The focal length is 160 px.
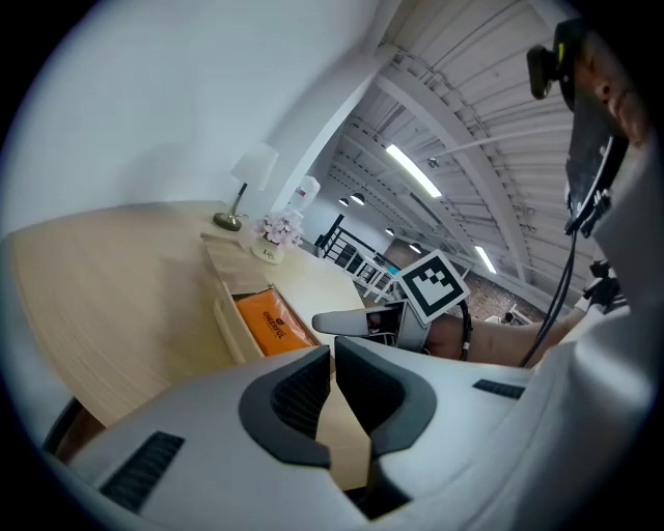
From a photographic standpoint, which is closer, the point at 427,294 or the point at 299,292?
the point at 427,294

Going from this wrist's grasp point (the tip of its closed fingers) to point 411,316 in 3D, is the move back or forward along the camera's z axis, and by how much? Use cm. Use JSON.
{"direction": "forward", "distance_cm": 3.7}

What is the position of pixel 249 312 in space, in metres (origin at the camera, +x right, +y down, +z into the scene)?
(-0.137, 0.080, 0.232)

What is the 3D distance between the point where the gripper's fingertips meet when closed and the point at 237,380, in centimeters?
7.6

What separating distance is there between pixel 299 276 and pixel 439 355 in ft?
1.819

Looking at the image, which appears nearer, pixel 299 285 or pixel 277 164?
pixel 299 285

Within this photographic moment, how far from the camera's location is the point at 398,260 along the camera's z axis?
4492 mm

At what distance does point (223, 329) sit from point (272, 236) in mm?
324

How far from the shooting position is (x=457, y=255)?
4212 mm

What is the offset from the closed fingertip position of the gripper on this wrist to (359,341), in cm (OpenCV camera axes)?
(0.9, -0.2, -1.3)

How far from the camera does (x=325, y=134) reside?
1143 mm

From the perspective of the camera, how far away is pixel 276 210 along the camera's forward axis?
1328 mm

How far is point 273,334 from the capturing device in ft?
0.732

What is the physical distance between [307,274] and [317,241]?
4.124 metres

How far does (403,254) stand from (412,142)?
3061mm

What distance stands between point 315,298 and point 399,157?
235.5 centimetres

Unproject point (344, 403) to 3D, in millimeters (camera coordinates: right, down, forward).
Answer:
(23, 282, 252)

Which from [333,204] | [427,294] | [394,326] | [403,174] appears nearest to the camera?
[427,294]

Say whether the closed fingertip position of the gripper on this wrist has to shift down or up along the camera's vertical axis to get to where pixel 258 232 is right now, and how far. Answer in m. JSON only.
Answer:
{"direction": "up", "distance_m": 0.157}

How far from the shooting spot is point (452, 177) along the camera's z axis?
223.0 cm

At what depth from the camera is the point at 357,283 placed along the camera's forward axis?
147.74 inches

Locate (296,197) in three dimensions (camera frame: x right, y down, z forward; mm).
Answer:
(-454, -804, 1792)

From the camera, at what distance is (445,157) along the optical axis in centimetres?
194.1

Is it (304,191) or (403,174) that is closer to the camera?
(304,191)

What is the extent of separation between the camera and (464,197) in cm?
243.9

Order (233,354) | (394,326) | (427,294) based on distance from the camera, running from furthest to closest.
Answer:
(233,354) > (394,326) > (427,294)

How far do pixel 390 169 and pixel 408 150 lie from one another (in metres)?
0.633
